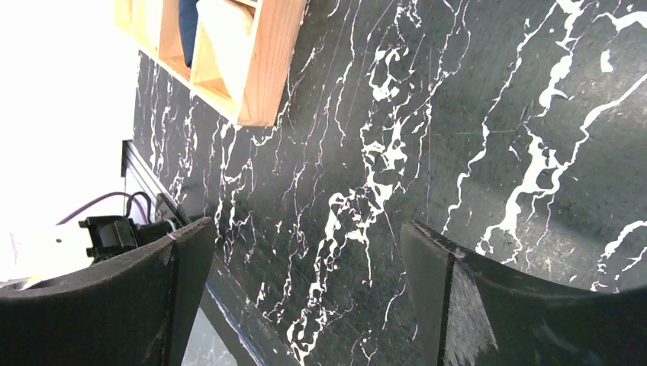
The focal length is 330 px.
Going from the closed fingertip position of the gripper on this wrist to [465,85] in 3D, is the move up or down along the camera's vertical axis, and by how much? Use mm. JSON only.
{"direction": "up", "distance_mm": 86}

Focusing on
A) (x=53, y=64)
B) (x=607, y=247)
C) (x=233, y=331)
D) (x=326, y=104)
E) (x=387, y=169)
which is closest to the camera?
(x=607, y=247)

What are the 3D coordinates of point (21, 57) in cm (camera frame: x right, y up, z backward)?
(-50.7, 21.6, -54.9)

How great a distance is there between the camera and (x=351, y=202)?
1.004ft

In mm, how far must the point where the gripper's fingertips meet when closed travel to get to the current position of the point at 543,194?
151

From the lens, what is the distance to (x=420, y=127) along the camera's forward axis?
251mm

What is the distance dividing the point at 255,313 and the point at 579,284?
1.201 feet

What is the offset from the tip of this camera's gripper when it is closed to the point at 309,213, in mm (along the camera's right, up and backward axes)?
(-8, -11, -198)

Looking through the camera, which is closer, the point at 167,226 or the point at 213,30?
the point at 213,30

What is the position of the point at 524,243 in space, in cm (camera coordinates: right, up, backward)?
(12.8, -3.7, -21.0)

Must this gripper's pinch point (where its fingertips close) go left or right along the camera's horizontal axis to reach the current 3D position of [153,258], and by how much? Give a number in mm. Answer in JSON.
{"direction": "left", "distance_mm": 42}

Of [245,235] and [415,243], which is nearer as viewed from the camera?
[415,243]

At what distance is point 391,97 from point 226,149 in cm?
26.2

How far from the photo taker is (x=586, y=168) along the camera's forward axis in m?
0.184

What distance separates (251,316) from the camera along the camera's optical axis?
45.1 centimetres

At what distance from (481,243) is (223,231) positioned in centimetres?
36.0

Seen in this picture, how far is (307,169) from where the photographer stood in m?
0.343

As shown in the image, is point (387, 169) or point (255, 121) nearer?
point (387, 169)

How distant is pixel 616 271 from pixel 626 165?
0.058 meters

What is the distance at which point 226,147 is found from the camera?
0.449m

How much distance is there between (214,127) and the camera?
465 millimetres

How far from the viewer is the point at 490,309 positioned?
72 mm

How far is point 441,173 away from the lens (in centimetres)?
24.3

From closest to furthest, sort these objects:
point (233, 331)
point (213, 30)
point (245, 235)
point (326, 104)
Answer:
point (326, 104), point (213, 30), point (245, 235), point (233, 331)

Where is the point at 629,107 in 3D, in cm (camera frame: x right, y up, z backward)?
(15.8, 4.1, -16.9)

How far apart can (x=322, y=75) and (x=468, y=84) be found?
0.459 feet

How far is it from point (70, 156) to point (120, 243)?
326 millimetres
